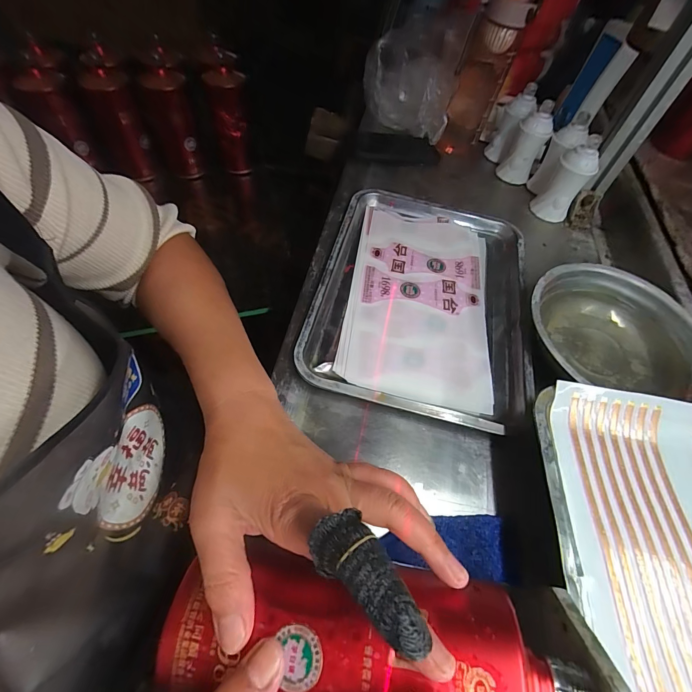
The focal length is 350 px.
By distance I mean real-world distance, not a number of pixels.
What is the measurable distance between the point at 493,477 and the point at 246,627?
0.264 meters

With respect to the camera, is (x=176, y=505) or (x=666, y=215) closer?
(x=176, y=505)

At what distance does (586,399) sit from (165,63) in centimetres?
91.9

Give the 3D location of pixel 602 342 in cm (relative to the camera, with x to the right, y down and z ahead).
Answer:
(31.7, -0.4, 43.8)

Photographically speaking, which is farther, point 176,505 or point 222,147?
point 222,147

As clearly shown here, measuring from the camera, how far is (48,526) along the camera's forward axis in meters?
0.180

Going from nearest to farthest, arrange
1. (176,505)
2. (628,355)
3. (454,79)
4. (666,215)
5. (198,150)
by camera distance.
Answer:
1. (176,505)
2. (628,355)
3. (666,215)
4. (454,79)
5. (198,150)

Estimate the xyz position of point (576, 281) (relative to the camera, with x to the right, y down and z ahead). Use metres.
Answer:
(0.298, -0.084, 0.459)

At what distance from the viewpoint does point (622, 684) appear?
6.69 inches

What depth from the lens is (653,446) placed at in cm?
32.3

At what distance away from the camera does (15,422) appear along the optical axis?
17.7 cm

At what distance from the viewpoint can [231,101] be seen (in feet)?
2.296

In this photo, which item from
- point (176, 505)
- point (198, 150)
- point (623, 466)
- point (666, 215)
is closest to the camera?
point (176, 505)

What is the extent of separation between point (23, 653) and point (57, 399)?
0.379 ft

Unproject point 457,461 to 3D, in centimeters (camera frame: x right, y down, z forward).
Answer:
(11.1, 11.5, 35.2)

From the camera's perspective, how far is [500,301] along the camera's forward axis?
17.94 inches

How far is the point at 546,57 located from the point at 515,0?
14.23 inches

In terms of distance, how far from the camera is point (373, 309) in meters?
0.434

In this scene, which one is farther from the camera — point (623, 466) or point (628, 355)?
point (628, 355)

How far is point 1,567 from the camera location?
0.162m

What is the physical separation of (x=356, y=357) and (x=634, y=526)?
0.277 m

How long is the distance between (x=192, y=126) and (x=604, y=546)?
3.032ft

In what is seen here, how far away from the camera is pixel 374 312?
43.0 cm
